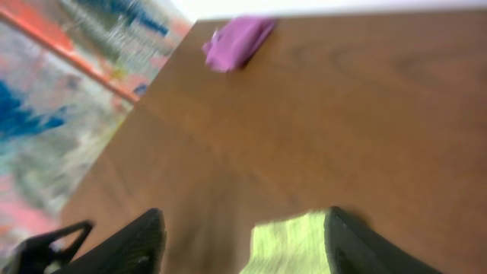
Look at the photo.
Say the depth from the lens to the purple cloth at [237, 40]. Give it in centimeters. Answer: 55.3
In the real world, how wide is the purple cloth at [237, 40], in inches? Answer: 6.4
